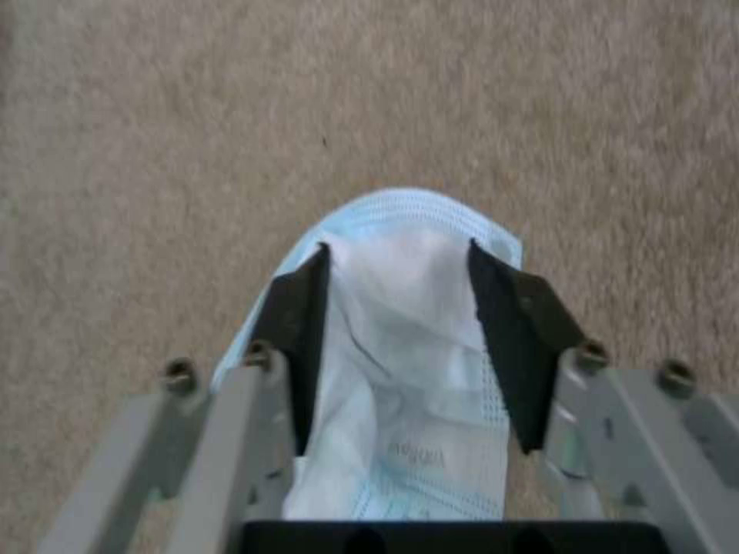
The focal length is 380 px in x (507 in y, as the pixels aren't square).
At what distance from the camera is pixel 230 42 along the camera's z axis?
186mm

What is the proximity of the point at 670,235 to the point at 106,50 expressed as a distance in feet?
0.91

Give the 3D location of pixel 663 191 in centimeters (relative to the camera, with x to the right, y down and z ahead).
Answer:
(12.7, -2.8, 16.1)

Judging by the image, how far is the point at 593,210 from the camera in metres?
0.16

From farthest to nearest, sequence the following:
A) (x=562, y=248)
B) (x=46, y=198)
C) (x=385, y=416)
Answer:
(x=46, y=198) → (x=562, y=248) → (x=385, y=416)

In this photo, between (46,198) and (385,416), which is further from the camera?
(46,198)

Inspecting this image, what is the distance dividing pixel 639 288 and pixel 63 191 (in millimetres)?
268

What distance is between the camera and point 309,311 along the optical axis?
3.77 inches

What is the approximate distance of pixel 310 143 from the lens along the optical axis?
0.18 m

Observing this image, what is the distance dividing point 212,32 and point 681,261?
0.757ft

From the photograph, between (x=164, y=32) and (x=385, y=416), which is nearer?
(x=385, y=416)

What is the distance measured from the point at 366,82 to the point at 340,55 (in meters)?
0.02

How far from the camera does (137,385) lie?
0.17 metres

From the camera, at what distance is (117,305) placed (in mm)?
173

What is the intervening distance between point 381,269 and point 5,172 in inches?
7.82

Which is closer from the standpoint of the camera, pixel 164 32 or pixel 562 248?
pixel 562 248

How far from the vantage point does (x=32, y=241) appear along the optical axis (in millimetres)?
180

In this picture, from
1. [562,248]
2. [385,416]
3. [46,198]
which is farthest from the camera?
[46,198]

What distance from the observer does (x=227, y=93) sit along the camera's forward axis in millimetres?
183

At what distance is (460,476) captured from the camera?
12.6cm

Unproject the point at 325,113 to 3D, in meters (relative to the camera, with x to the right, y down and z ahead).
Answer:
(-0.022, -0.059, 0.177)

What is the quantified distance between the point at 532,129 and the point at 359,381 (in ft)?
0.38

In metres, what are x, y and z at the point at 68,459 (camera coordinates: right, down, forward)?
(-0.135, 0.060, 0.165)
